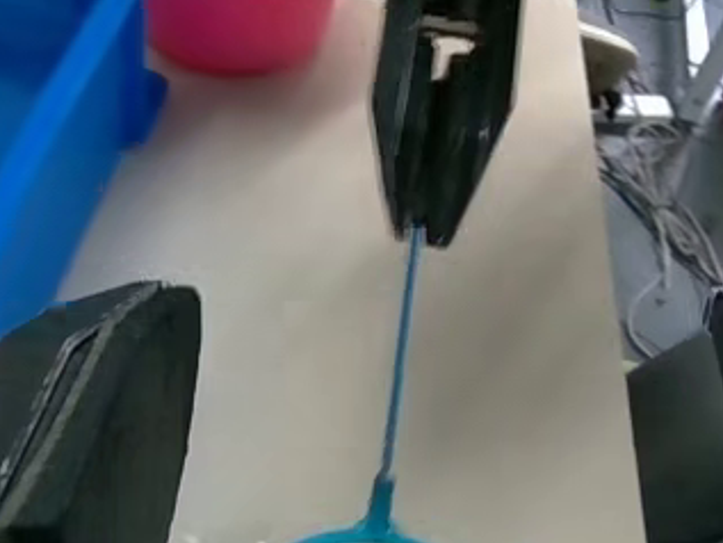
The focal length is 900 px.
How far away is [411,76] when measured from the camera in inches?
8.94

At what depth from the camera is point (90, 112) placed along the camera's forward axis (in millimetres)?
280

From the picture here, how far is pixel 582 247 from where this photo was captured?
0.328m

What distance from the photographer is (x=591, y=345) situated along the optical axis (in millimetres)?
295

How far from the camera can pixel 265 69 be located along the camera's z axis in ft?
1.214

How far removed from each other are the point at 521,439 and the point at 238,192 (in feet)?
0.433

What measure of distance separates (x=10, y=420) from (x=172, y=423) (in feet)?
0.085

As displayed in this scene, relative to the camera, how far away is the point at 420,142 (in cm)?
23.5

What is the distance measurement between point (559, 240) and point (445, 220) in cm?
9.5

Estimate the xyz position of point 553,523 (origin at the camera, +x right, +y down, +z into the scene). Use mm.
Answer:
(53, 71, 247)

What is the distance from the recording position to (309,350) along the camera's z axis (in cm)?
27.4

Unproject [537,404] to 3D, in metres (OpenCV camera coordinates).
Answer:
(0.054, 0.041, 0.274)

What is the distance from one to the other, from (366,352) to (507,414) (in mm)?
47

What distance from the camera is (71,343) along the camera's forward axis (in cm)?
7.3

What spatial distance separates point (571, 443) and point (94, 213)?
0.570 feet

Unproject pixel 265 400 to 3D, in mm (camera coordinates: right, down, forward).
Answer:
(-27, 37, 260)

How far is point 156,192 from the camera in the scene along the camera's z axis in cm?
31.7

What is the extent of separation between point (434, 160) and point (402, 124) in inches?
0.57
